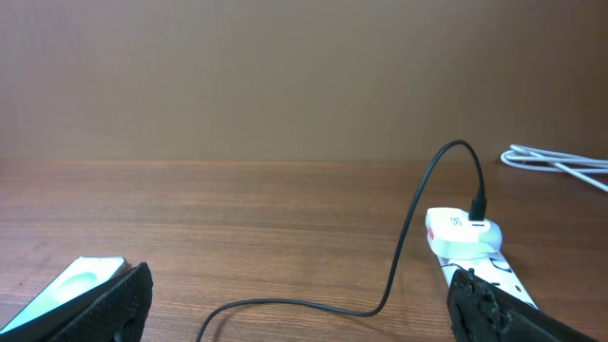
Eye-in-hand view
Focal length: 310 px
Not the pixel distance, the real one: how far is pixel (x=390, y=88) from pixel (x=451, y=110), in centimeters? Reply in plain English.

That's roughly 12.3 centimeters.

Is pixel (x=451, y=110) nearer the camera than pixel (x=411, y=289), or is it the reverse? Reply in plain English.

Pixel (x=411, y=289) is nearer.

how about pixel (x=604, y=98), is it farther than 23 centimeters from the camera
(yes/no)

Yes

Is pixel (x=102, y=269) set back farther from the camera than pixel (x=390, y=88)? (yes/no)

No

